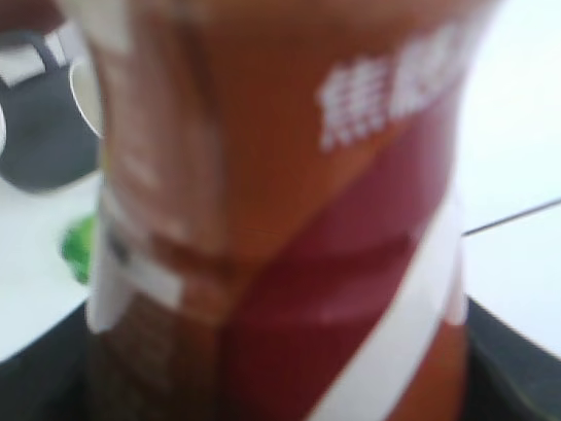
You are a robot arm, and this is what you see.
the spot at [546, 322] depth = 418 mm
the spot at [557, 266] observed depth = 418 mm
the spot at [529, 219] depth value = 422 mm
